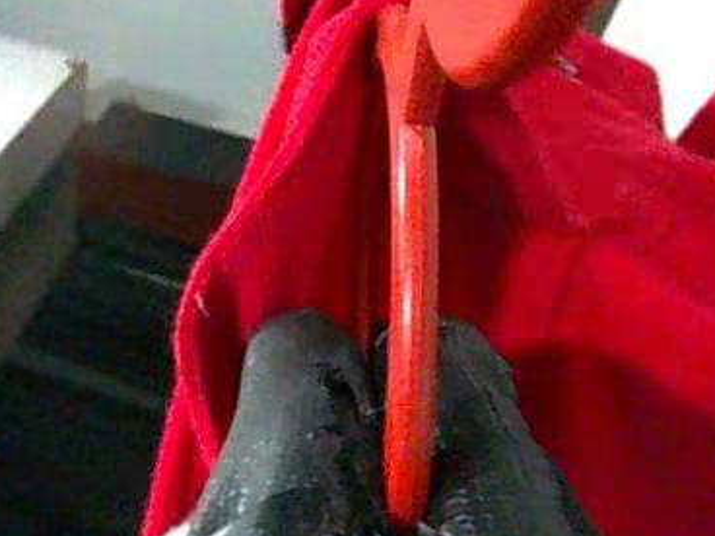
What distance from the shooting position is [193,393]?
9.4cm

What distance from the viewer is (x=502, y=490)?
0.062 metres

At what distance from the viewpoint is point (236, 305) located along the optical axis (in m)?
0.095

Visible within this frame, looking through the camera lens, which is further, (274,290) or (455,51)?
(274,290)

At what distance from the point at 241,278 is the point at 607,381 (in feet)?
0.201

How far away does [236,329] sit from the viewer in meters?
0.095

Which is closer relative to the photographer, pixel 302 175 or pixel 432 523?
pixel 432 523

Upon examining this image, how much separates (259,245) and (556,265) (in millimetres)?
52

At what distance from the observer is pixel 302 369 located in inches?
2.85

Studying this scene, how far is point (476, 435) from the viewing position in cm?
6.8

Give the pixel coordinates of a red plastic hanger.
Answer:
(410, 257)

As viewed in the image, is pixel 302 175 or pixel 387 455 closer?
pixel 387 455

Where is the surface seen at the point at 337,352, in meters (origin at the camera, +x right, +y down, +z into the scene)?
(-0.002, 0.008, 0.077)

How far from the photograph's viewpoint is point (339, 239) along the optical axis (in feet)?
0.341

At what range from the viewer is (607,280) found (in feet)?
0.415

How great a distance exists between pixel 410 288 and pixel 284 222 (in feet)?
0.107

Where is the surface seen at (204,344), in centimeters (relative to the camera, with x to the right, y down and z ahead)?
(-1.8, 0.9, 9.4)
